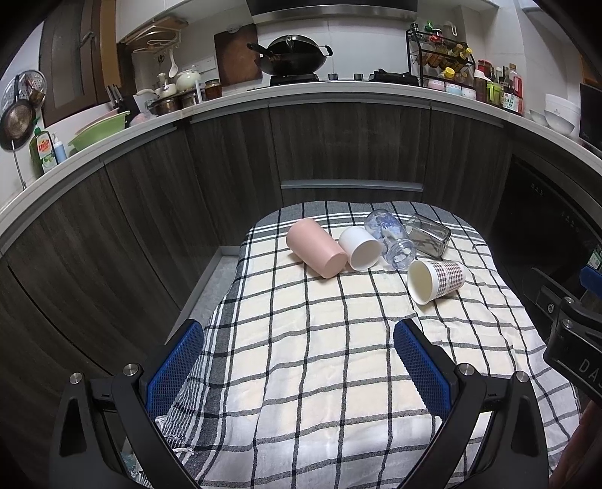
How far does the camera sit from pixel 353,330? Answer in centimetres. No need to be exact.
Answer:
About 33 centimetres from the camera.
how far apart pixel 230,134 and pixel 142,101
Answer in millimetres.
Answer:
Estimated: 808 millimetres.
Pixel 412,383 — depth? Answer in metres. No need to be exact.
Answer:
Estimated at 0.24 metres.
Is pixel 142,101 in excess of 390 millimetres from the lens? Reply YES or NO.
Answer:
YES
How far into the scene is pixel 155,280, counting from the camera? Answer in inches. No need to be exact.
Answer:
28 inches from the camera.
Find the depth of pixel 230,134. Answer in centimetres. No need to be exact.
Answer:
Roughly 80 centimetres from the viewpoint.
